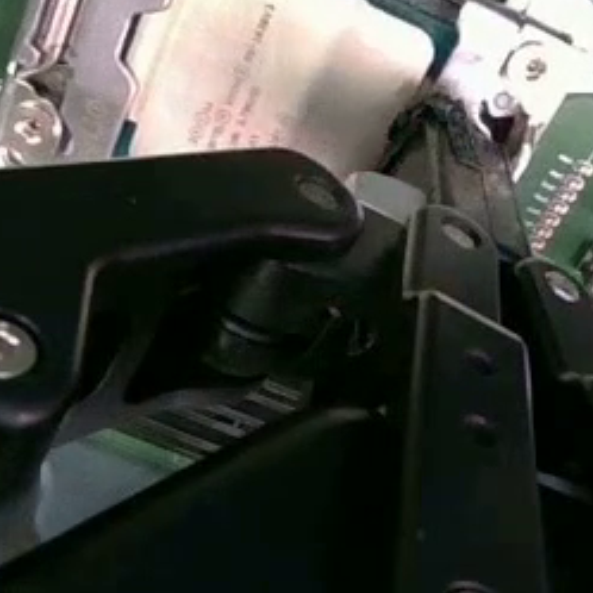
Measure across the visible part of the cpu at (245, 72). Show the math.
Real size: about 4.2 cm
Opposite edges: (143, 30), (385, 131)
Apparent size = sqrt((385 - 143)^2 + (131 - 30)^2) = 262 px
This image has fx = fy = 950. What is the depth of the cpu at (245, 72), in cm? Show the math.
Depth = focal length * real size / apparent size = 950 * 4.2 / 262 = 15.2 cm
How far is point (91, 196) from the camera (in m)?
0.095
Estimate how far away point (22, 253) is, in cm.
8.3
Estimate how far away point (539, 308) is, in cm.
12.0
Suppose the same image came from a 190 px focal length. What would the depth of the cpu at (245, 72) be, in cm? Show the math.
Depth = focal length * real size / apparent size = 190 * 4.2 / 262 = 3.0 cm
